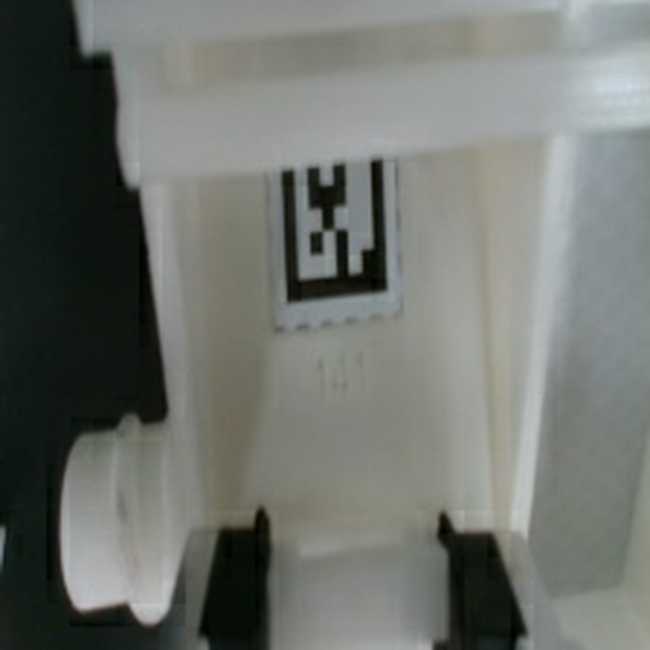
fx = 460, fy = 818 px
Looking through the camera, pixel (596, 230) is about 0.123m away.
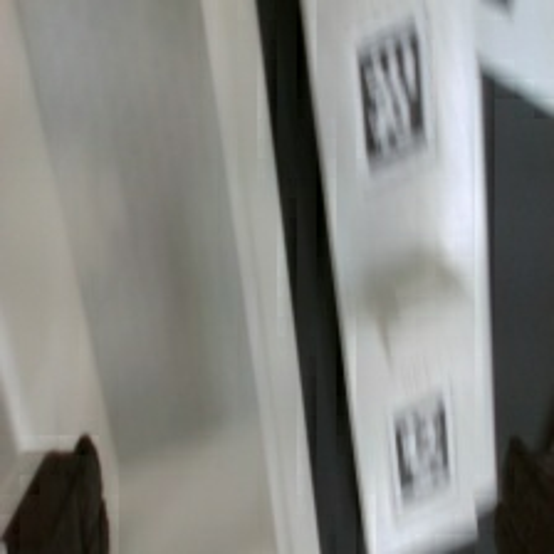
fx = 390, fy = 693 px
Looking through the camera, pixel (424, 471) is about 0.156m away.
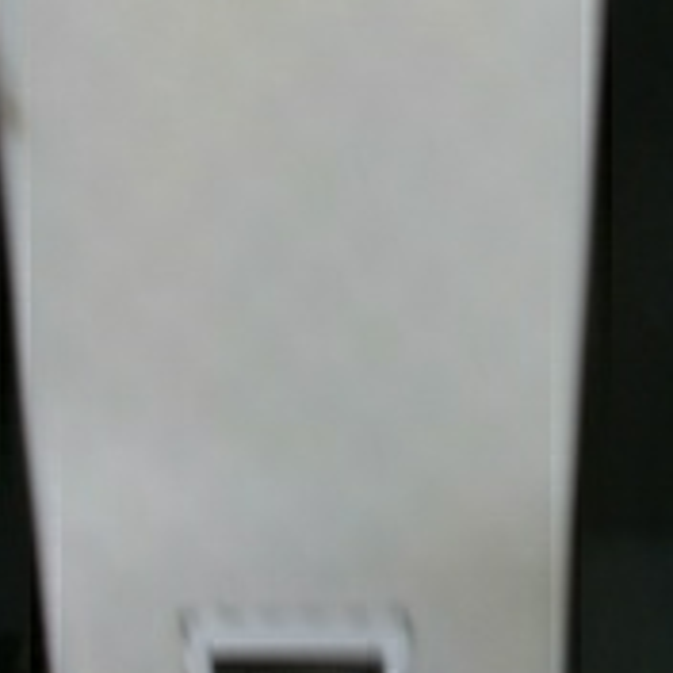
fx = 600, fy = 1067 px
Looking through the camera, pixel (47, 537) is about 0.069m away.
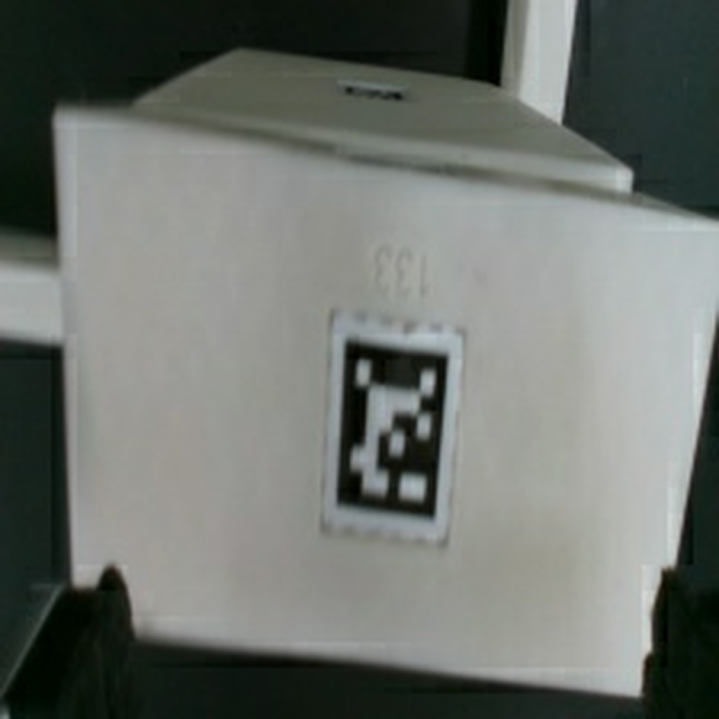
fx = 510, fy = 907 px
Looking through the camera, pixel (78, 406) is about 0.095m away.
